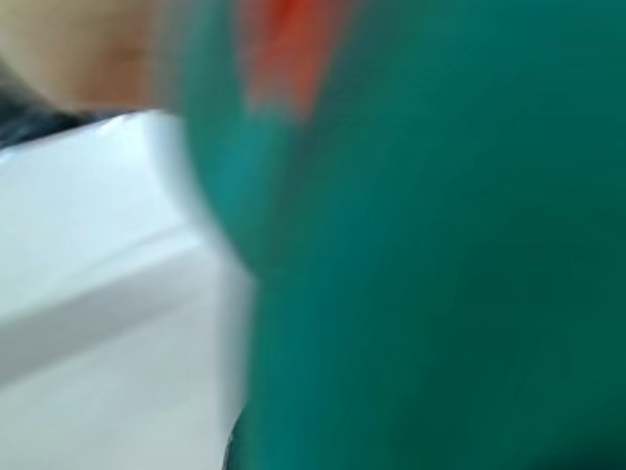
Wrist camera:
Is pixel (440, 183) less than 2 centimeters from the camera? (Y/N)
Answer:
N
